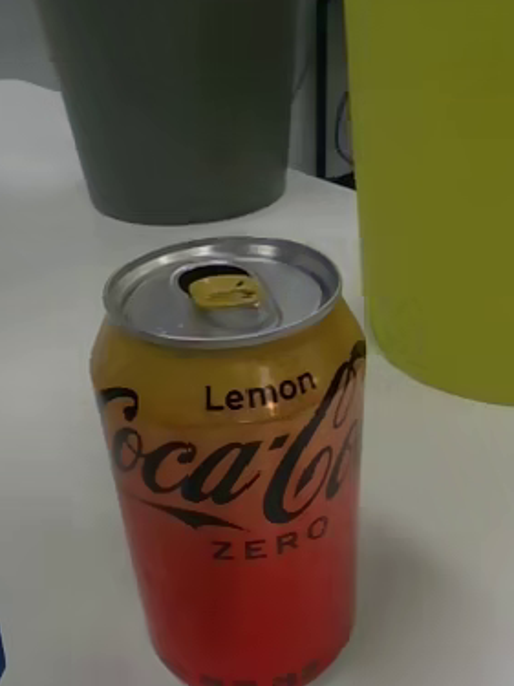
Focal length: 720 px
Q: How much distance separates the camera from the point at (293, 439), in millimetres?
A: 157 mm
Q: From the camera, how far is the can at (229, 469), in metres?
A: 0.158 m
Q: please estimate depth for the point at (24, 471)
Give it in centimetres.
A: 30.8 cm
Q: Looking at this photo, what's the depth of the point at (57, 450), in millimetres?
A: 321 mm
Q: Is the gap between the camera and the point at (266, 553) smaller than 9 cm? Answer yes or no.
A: No
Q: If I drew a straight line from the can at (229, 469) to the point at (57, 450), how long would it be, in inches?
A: 7.3 in
